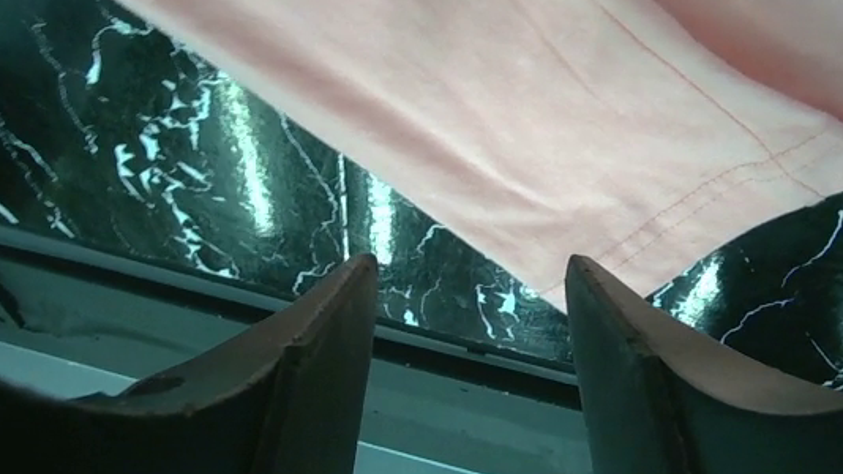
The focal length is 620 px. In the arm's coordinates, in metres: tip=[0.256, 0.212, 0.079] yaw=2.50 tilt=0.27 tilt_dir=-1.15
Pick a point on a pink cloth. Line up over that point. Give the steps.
Pink cloth: pixel (616, 32)
Spot straight below the gripper: (521, 105)
Error right in the picture ≈ 0.026 m
Error up in the picture ≈ 0.031 m
Picture right, in the arm's axes = (cos(yaw), sin(yaw)) = (cos(2.50), sin(2.50)) = (-0.801, 0.598)
Picture up, in the arm's axes = (-sin(yaw), cos(yaw)) = (-0.598, -0.801)
Move = error right × picture right + error up × picture up = 0.026 × (-0.801, 0.598) + 0.031 × (-0.598, -0.801) = (-0.039, -0.009) m
Goal = tip + move = (0.256, 0.212) + (-0.039, -0.009) = (0.217, 0.203) m
Distance to move = √((-0.039)² + (-0.009)²) = 0.040 m
Already lined up (within 0.02 m)? 0.040 ≥ 0.02, so no
